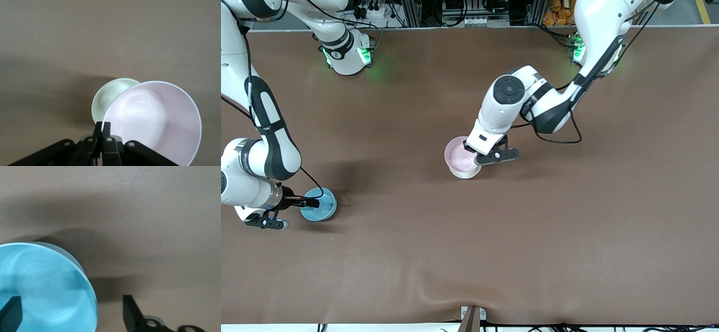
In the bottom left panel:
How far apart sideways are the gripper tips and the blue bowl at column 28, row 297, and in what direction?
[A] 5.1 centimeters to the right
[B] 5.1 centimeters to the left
[B]
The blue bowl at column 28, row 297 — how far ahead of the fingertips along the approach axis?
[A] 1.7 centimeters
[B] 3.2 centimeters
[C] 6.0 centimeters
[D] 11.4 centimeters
[B]
